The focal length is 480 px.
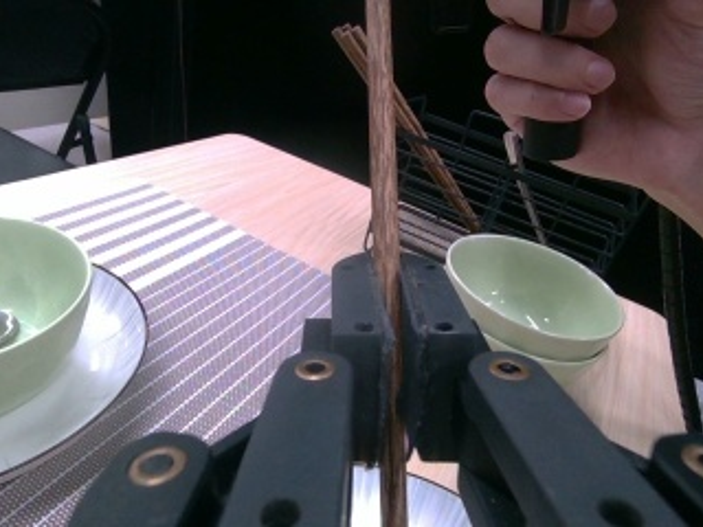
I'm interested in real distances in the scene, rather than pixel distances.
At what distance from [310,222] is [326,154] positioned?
2.935 feet

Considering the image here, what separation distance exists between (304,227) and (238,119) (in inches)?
42.72

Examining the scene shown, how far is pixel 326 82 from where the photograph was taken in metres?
1.268

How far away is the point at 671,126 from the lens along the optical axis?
0.677 ft

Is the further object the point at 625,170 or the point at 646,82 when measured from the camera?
the point at 625,170

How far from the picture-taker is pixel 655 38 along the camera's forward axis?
0.187 metres

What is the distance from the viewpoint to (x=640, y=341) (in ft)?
1.519

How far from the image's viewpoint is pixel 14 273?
0.911 feet

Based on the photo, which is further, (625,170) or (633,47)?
(625,170)

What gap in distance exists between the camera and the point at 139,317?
288 millimetres

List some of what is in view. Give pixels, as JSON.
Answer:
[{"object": "stick", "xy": [378, 165]}]

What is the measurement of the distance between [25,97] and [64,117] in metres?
0.158

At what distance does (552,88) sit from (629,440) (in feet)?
0.904

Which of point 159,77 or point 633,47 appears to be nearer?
point 633,47

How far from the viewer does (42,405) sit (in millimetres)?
248

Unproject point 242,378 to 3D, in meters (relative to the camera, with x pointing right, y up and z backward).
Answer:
(-0.071, -0.075, -0.307)

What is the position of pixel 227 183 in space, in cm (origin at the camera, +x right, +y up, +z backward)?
(-14.3, 9.2, -54.2)

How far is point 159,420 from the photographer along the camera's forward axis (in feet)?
0.875
